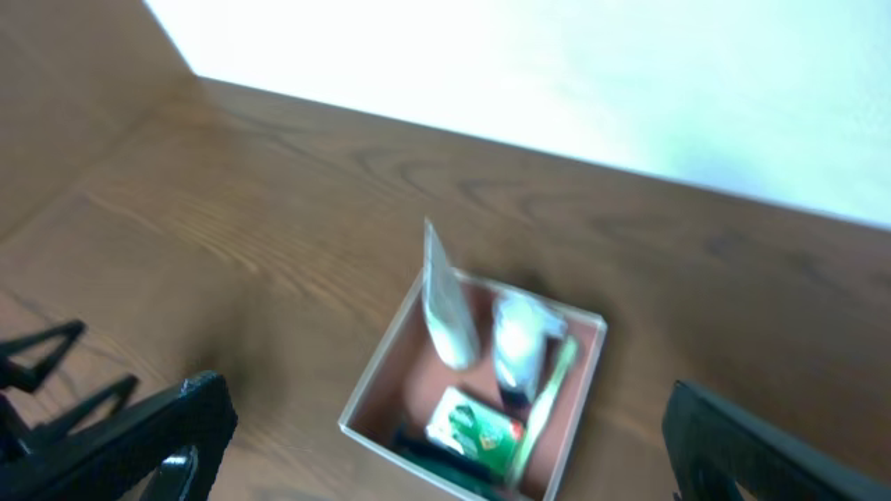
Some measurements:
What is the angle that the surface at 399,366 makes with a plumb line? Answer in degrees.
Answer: 1
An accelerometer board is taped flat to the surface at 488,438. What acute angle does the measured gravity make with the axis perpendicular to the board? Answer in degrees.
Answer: 2
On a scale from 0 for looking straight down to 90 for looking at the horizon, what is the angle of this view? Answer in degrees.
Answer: 35
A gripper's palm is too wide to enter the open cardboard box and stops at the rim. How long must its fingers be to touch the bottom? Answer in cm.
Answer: 9
